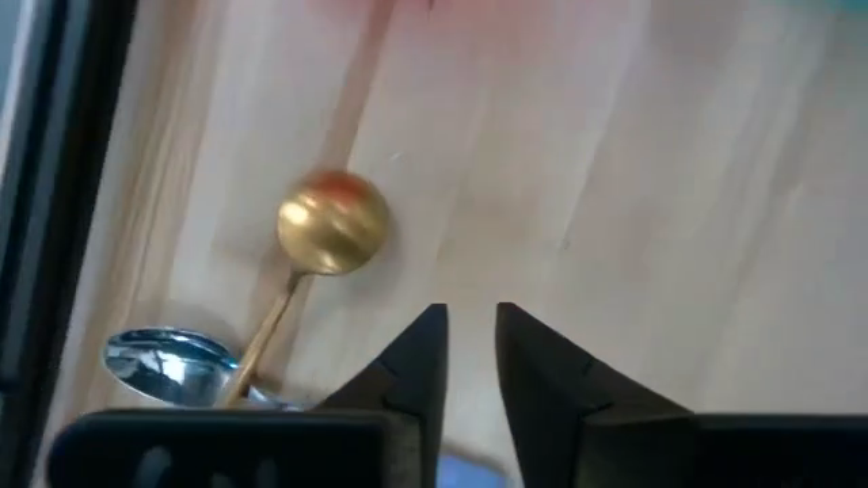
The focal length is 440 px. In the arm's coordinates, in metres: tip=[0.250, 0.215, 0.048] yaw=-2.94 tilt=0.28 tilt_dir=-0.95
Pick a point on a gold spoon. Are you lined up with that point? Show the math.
Gold spoon: pixel (332, 222)
Where the gripper would land: (482, 284)
Gap right in the image ≈ -0.054 m
Gap up in the image ≈ 0.023 m
Image right, in the arm's axes = (cos(yaw), sin(yaw)) = (cos(-2.94), sin(-2.94)) = (-0.980, -0.200)
Image up, in the arm's axes = (-sin(yaw), cos(yaw)) = (0.200, -0.980)
Move = gap right * image right + gap up * image up = -0.054 * (-0.980, -0.200) + 0.023 * (0.200, -0.980) = (0.058, -0.012) m
Target = tip + move = (0.250, 0.215) + (0.058, -0.012) = (0.308, 0.203) m
Length of the move = sqrt(0.058^2 + (-0.012)^2) = 0.059 m
Lined up (within 0.02 m)? 0.059 >= 0.02, so no
